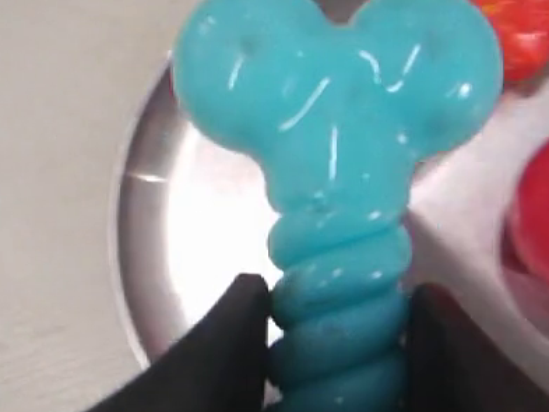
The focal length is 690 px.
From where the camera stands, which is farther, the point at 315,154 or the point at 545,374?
the point at 545,374

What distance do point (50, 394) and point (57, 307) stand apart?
3.7 centimetres

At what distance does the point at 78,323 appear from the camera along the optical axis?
1.061ft

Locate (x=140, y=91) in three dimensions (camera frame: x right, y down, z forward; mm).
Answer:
(-65, -56, 337)

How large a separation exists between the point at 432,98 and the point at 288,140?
0.025m

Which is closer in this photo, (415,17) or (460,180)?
(415,17)

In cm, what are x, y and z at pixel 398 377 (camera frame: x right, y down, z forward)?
(1.9, 2.7, 10.8)

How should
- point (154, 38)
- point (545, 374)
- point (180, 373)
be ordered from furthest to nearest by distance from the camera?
point (154, 38) > point (545, 374) > point (180, 373)

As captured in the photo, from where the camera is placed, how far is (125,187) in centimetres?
31.9

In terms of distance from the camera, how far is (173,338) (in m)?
0.308

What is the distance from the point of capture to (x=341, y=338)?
0.105 meters

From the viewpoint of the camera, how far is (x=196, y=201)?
32.1cm

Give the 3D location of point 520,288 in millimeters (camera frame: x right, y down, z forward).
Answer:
(108, 36, 301)

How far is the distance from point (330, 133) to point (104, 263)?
237 millimetres

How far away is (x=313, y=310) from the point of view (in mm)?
107

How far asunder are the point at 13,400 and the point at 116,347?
0.162ft

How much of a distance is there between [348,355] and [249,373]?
0.66 inches

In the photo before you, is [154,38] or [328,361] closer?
[328,361]

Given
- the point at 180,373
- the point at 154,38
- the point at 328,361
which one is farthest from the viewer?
the point at 154,38

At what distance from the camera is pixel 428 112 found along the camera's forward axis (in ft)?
0.367

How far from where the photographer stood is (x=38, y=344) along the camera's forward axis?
0.324 metres

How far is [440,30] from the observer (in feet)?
0.367

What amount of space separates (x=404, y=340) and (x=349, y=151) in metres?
0.033
